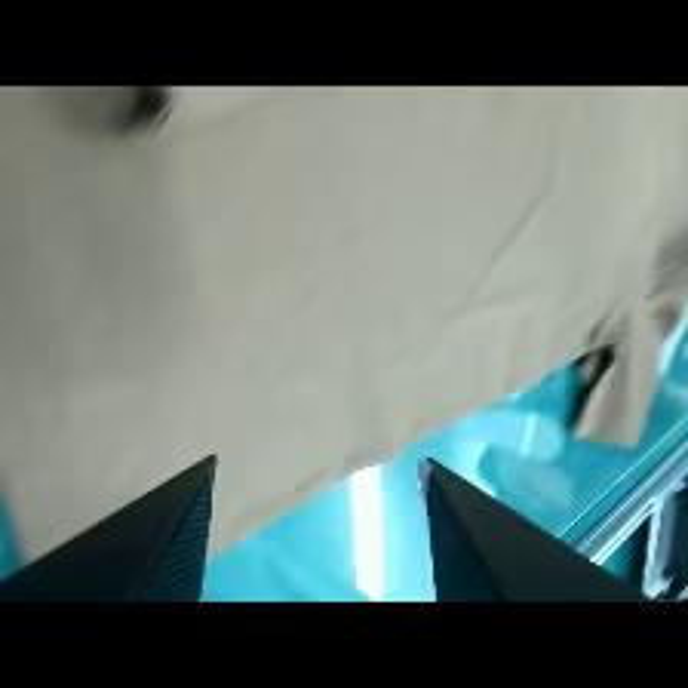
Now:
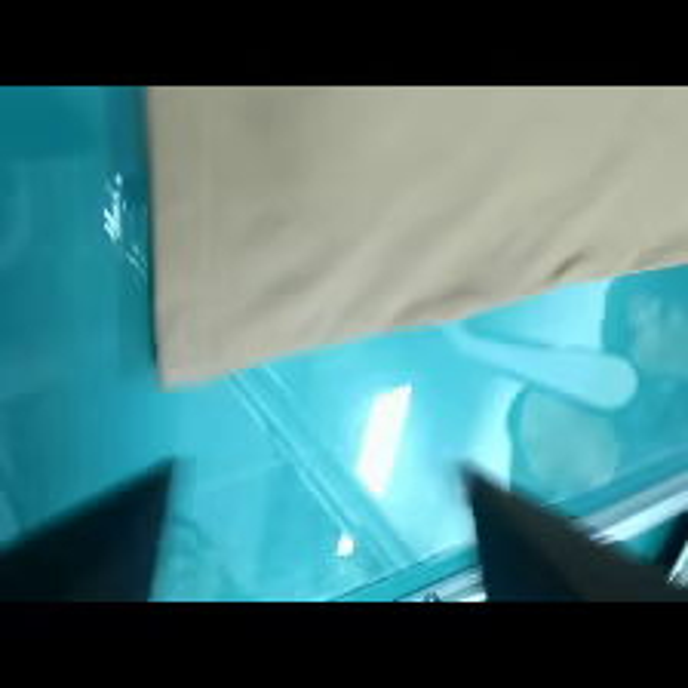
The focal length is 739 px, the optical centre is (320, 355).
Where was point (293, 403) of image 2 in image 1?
[308, 579]
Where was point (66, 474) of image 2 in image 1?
out of view
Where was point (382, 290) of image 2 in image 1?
[354, 474]
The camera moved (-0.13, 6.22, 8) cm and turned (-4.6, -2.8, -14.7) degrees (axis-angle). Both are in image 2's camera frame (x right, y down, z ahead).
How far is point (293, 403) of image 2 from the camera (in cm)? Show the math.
Same point in image 1: (308, 579)
Lens distortion: small
Corrected for the turn = (308, 579) rotated by (4.6, 2.8, 14.7) degrees = (296, 510)
Parallax in y = 510 − 403 = 107 px
Pixels from centre = 510 − 355 = 155 px
Depth = (focal length × move down − pixels from centre × move ahead) / parallax = (739 × 6.22 − 155 × 8) / 107 = (4596.58 − 1240) / 107 = 3356.58 / 107 = 31.4 cm
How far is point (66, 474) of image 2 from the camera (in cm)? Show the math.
Same point in image 1: out of view, so can't triangulate
Depth by eye ≈ 27.1 cm
